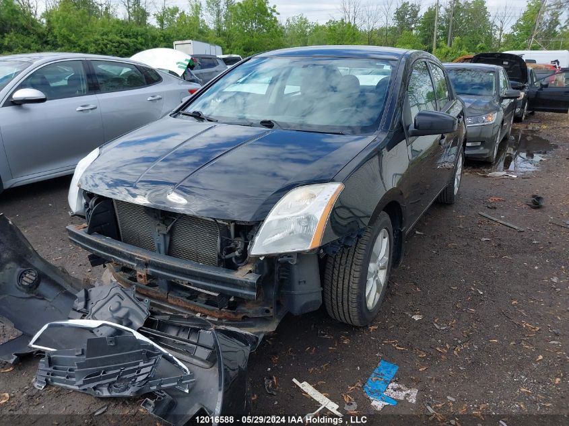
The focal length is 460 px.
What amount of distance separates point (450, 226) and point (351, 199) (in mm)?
2914

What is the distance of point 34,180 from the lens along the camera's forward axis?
5180 mm

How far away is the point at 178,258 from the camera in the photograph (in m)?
2.43

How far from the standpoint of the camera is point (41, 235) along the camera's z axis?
4.43 metres

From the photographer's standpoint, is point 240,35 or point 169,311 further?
point 240,35

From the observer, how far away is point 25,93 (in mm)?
4812

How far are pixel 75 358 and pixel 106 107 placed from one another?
4.32 metres

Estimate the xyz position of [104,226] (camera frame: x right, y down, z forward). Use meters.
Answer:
(-1.06, 0.08, 2.70)

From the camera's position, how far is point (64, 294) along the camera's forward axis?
2.62 m

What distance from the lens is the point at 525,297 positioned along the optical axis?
3.50 metres

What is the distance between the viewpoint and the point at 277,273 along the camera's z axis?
227 cm

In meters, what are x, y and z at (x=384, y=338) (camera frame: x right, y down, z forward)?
(0.65, 0.82, 2.96)

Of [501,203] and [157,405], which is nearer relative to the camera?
[157,405]

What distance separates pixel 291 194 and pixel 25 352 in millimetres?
1739

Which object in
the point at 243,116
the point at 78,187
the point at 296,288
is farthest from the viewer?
the point at 243,116

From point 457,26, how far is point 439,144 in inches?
2257

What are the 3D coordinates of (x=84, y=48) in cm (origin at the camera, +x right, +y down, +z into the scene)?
(-1133, -931, 2588)

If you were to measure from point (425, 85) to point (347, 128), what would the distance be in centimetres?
141

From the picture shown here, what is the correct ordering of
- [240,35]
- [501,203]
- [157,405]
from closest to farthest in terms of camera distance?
1. [157,405]
2. [501,203]
3. [240,35]

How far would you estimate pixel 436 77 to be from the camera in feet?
14.9

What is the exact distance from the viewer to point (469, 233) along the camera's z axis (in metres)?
4.74

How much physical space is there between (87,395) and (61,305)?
515 millimetres

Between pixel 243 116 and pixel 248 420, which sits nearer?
pixel 248 420
